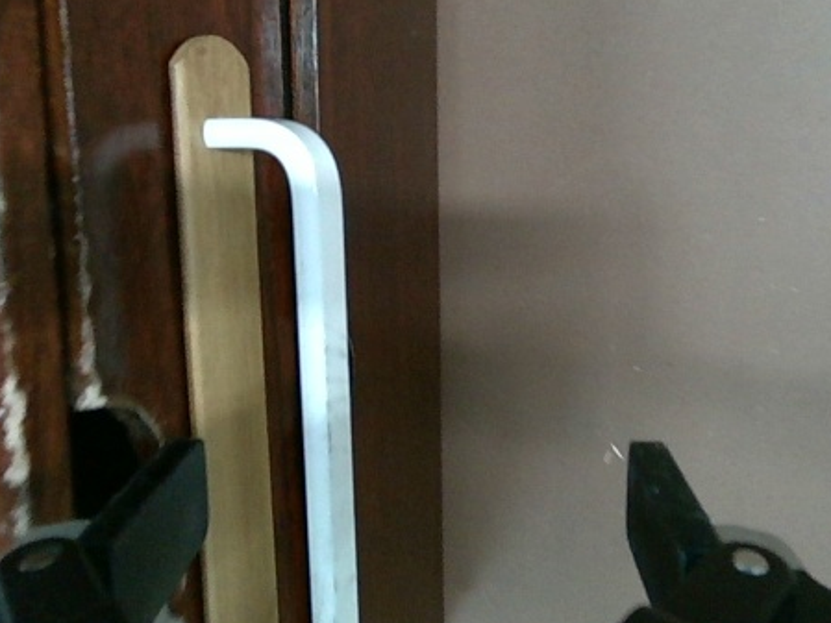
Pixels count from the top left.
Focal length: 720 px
- Do the fingers need to come up or go down in the wrist cam's view to aim at the handle located at (300, 152)?
- up
- Sideways move to line up with the handle located at (300, 152), please. [cm]
- 2.8 cm left
- Looking at this photo, what's the depth of the handle located at (300, 152)? [cm]
- 17.3 cm
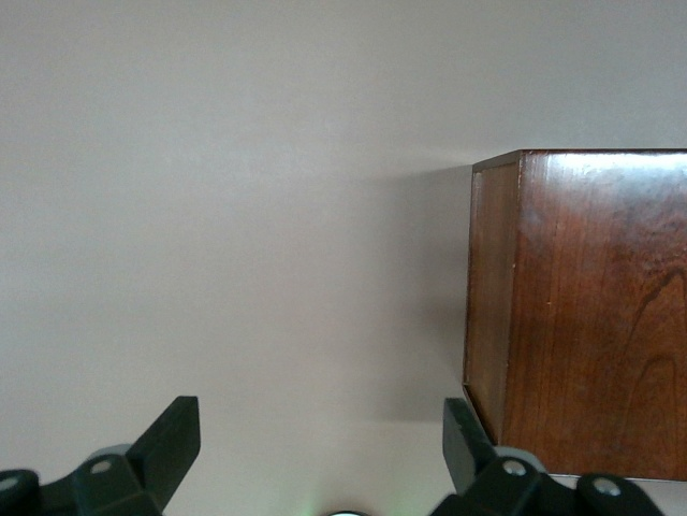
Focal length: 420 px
- Sideways move to line up with the whole block located at (575, 373), please. [cm]
- 24.9 cm right
- Looking at this photo, what's the depth of the whole block located at (575, 373)? [cm]
- 43.1 cm
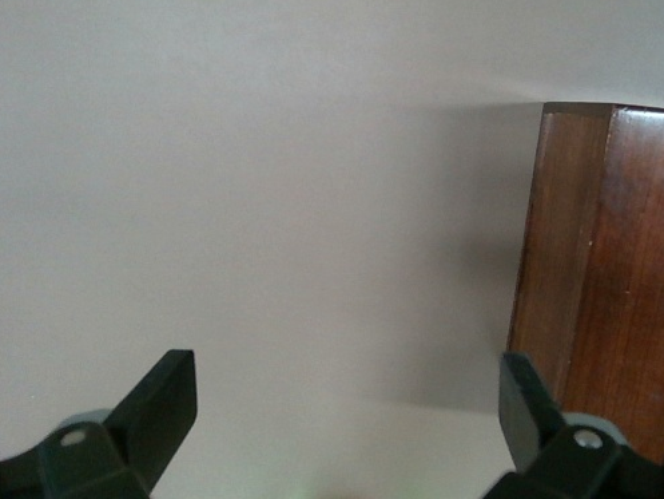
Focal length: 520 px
- Sideways move to line up with the whole block located at (659, 315), please. [cm]
- 24.5 cm right
- Looking at this photo, what's the depth of the whole block located at (659, 315)? [cm]
- 43.1 cm
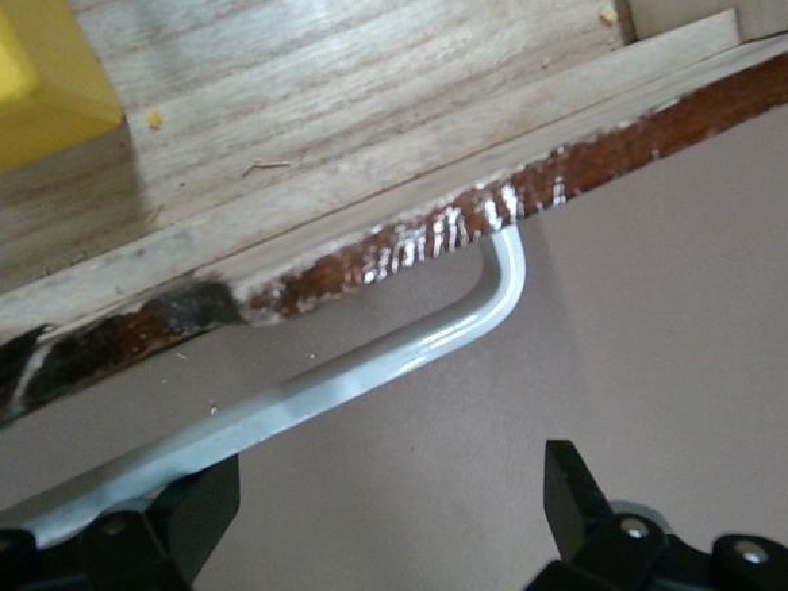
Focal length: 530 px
- Sideways move to line up with the yellow block located at (49, 96), please. [cm]
- 6.1 cm left
- Looking at this photo, what's the depth of the yellow block located at (49, 96)? [cm]
- 10.0 cm
